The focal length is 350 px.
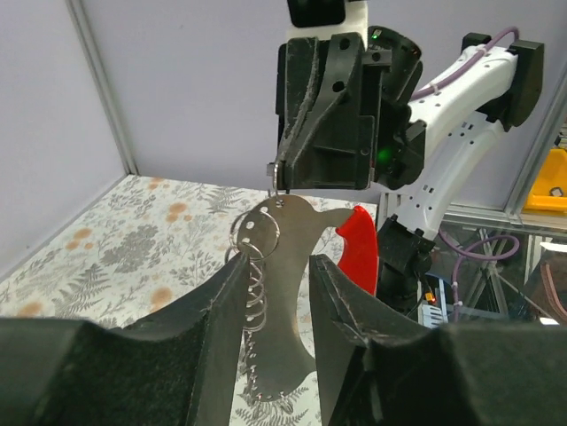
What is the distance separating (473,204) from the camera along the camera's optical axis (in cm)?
81.9

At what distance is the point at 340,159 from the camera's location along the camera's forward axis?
0.23 meters

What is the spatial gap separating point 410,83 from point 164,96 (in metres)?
0.72

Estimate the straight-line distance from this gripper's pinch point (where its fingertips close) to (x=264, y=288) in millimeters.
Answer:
23

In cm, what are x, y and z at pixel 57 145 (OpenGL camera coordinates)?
(-53.1, 16.7, -79.1)

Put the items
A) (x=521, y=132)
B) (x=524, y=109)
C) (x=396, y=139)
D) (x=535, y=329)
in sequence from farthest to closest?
1. (x=521, y=132)
2. (x=524, y=109)
3. (x=396, y=139)
4. (x=535, y=329)

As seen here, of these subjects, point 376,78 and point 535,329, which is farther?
point 376,78

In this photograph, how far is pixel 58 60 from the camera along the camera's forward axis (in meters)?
0.77

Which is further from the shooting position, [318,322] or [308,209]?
[308,209]

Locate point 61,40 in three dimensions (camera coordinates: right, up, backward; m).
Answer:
(-0.504, 0.399, -0.765)

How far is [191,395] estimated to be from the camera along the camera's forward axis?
0.06 meters

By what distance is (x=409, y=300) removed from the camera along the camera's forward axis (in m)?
0.59

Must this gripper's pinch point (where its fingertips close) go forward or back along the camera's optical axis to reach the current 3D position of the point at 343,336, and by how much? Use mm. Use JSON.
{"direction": "back", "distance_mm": 80}

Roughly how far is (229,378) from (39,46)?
89.4 centimetres

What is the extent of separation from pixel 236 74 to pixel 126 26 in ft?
0.92

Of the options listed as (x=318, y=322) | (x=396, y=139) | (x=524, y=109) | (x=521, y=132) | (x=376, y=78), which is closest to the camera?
(x=318, y=322)

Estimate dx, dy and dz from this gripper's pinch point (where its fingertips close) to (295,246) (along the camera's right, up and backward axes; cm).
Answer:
(0.9, 0.5, -1.9)

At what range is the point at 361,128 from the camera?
0.23 m

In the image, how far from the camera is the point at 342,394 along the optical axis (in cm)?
7.0

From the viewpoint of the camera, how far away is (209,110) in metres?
0.86

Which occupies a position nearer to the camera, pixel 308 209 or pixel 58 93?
pixel 308 209

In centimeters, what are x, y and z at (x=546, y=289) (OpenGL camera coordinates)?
(49.6, -13.7, -64.8)

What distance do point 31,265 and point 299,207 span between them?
0.77 meters

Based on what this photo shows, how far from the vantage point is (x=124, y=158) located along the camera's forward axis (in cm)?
100.6

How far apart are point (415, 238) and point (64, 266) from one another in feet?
2.24

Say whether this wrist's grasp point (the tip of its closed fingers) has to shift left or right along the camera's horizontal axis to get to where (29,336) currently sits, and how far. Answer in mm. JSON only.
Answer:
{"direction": "left", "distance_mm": 21}

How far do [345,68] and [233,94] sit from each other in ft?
2.17
